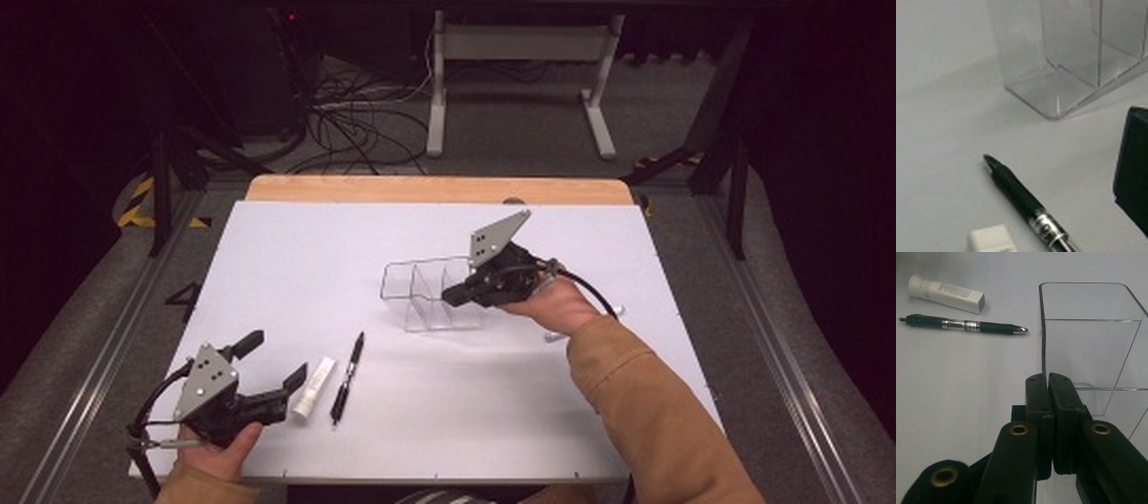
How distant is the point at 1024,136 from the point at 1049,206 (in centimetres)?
6.4

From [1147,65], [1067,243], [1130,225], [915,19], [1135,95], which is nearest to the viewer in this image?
[1067,243]

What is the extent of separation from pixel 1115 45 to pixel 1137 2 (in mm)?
30

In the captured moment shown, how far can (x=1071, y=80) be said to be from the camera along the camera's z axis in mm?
284

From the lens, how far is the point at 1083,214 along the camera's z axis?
229 mm

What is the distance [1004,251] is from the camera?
180mm

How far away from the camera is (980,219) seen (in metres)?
0.22

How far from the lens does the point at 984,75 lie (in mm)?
344

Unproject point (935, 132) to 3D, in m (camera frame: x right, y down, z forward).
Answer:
(-0.060, 0.004, 0.276)

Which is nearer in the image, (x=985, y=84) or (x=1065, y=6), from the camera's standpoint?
(x=1065, y=6)

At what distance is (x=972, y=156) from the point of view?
25.9 cm

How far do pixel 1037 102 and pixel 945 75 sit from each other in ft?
0.29

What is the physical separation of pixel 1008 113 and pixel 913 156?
8.0cm

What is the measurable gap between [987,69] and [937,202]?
6.24 inches

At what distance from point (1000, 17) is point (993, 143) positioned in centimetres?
8.6

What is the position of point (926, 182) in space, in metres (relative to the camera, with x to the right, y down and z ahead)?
(-0.058, 0.034, 0.237)

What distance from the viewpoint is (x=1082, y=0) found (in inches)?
9.77

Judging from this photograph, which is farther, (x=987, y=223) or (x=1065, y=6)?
(x=1065, y=6)

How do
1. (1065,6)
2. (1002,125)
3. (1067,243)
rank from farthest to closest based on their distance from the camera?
(1002,125) > (1065,6) > (1067,243)

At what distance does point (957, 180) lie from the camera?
24.0 cm

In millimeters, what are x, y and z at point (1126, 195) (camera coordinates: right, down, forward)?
(26, 18, 110)

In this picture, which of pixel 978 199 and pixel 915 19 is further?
pixel 915 19

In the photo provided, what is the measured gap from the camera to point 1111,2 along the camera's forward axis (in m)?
0.27
